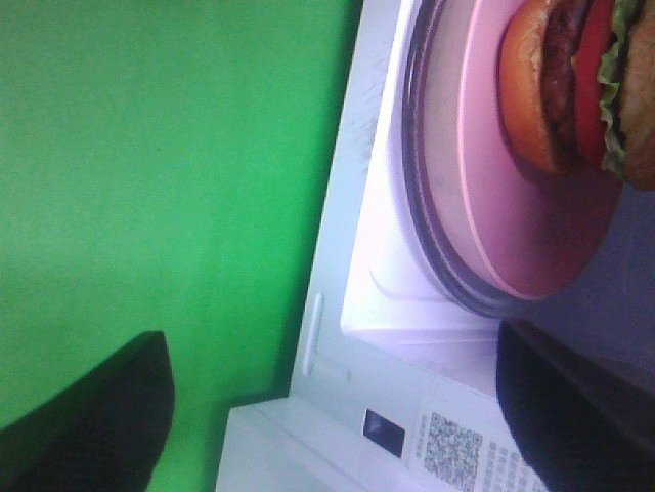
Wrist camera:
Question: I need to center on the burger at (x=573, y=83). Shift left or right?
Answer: right

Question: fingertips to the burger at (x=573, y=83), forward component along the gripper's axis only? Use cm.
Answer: ~14.9 cm

